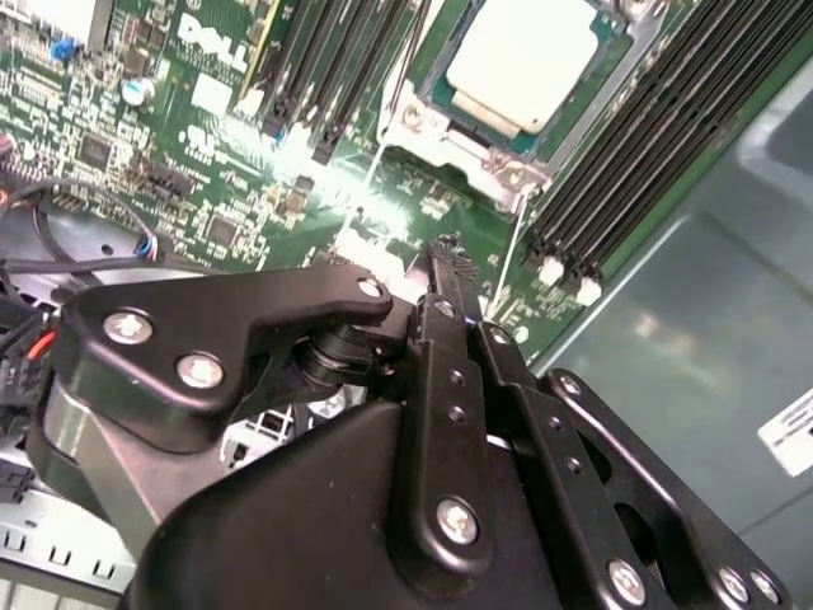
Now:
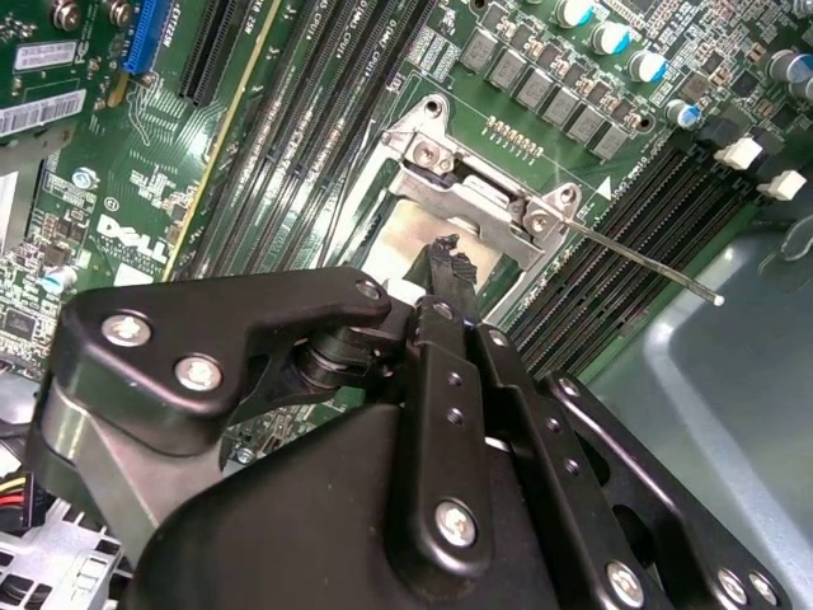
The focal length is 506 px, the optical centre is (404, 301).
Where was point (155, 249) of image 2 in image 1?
[236, 54]
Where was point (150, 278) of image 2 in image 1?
[229, 90]
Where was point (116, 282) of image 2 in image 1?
[193, 98]
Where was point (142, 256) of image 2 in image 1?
[222, 64]
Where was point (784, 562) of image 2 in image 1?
out of view
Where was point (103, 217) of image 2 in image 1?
[185, 17]
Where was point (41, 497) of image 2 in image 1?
hidden
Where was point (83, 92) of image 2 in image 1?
out of view
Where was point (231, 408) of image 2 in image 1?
on the gripper
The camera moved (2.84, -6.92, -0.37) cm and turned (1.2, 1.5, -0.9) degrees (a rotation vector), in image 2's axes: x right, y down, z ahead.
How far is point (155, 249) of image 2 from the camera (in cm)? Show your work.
Match in image 1: (236, 54)
Lens distortion: small
Without the rotation = (236, 54) rotated by (-1.2, -1.5, 0.9) degrees = (227, 62)
Shift in y = 62 - 249 = -187 px
Pixels from centre = 62 - 301 = -239 px
Depth = (focal length · move down - pixels from centre · move ahead) / shift = (506 · (-6.92) - (-239) · (-0.37)) / (-187) = (-3501.52 - 88.43) / (-187) = -3589.95 / (-187) = 19.2 cm
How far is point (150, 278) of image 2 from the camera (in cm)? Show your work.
Match in image 1: (229, 90)
Lens distortion: small
Without the rotation = (229, 90) rotated by (-1.2, -1.5, 0.9) degrees = (219, 98)
Shift in y = 98 - 278 = -180 px
Pixels from centre = 98 - 301 = -203 px
Depth = (focal length · move down - pixels from centre · move ahead) / shift = (506 · (-6.92) - (-203) · (-0.37)) / (-180) = (-3501.52 - 75.11) / (-180) = -3576.63 / (-180) = 19.9 cm
